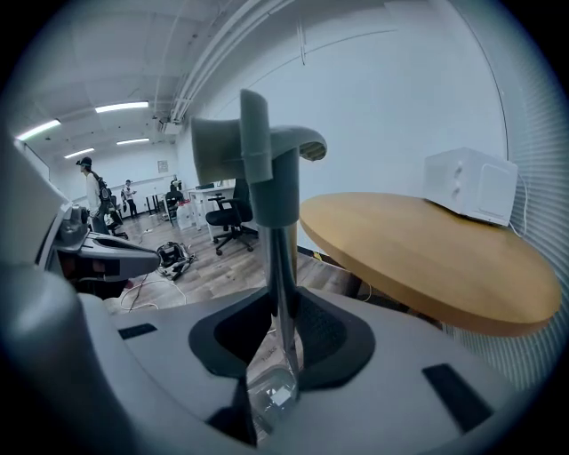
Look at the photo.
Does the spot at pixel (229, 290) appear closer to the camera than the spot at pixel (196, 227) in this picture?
yes
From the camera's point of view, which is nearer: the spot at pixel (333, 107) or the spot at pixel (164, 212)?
the spot at pixel (333, 107)
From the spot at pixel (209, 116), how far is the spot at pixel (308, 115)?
about 90.2 in
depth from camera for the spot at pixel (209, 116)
about 76.8 in
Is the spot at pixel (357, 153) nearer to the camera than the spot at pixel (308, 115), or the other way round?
the spot at pixel (357, 153)
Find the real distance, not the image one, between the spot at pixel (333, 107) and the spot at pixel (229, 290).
about 65.3 in
